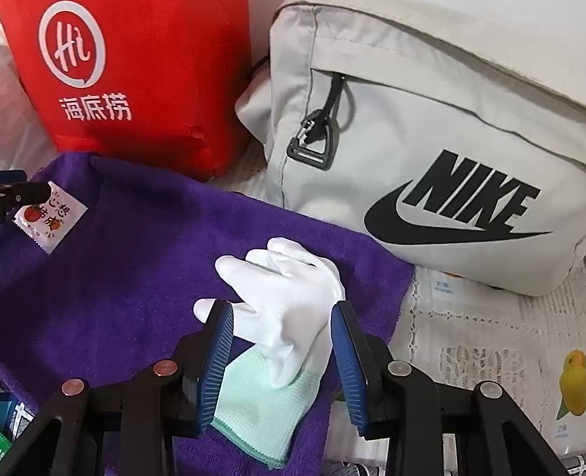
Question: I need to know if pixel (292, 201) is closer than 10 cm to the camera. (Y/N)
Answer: N.

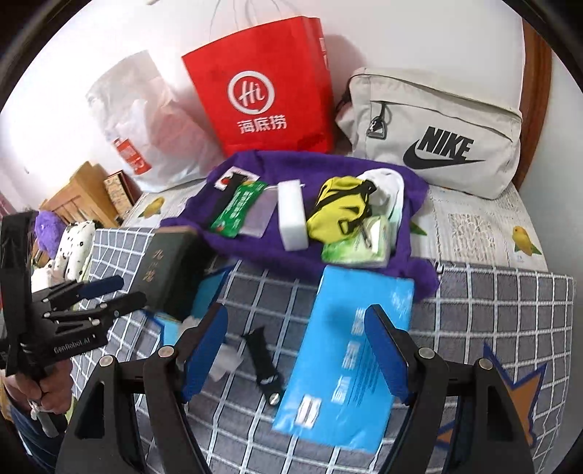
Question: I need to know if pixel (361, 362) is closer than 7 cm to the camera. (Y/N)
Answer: N.

